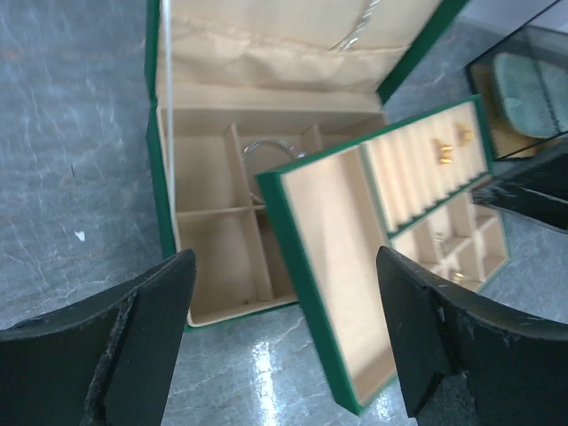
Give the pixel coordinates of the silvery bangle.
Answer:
(266, 149)

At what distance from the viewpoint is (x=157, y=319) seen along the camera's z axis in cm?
10.6

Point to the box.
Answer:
(284, 271)

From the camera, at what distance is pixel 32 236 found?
26.1cm

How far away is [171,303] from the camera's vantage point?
11.9 cm

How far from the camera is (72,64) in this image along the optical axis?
299mm

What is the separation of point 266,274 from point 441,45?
1.525ft

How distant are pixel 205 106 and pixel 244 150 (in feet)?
0.238

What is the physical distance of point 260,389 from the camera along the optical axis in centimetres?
30.8

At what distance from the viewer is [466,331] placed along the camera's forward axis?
0.248 ft

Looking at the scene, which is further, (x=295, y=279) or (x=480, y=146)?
(x=480, y=146)

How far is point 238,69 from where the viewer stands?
264 millimetres

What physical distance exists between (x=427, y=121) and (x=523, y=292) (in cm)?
37.2

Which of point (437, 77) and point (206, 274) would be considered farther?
point (437, 77)

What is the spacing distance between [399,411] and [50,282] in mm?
349

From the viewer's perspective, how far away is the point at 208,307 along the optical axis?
300 millimetres

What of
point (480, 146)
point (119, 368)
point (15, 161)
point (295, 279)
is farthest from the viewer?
point (480, 146)

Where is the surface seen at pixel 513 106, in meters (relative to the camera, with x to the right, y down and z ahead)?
(0.327, -0.158, 0.502)

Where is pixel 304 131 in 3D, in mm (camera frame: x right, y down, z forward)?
(16, -85, 361)
